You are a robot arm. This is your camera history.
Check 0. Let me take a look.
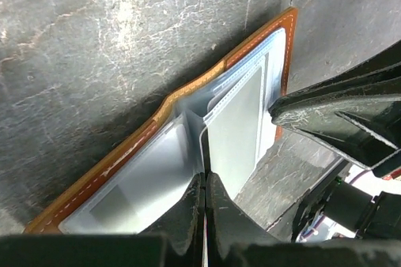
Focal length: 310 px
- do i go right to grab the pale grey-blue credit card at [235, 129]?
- Yes.
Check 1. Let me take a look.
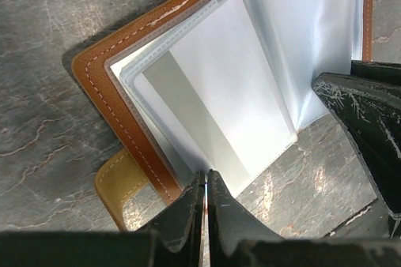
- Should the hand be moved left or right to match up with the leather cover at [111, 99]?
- Left.
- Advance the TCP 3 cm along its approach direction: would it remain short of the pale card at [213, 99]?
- No.
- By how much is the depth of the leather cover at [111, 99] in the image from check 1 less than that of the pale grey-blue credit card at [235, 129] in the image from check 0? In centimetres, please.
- 5.0 cm.
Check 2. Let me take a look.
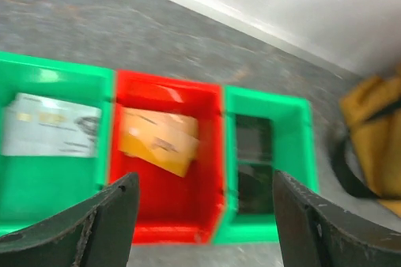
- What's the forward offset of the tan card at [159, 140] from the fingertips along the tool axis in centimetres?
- 16.7 cm.
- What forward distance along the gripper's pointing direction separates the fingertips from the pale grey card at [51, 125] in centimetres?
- 15.4 cm.
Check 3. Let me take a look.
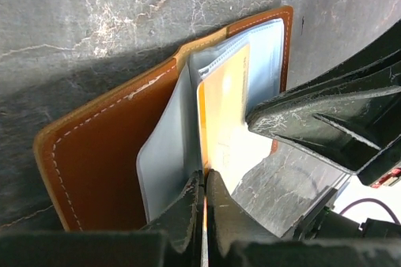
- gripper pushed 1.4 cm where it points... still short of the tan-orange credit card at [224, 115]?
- Yes.
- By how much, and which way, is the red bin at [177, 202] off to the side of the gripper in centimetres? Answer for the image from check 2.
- 3.7 cm to the left.
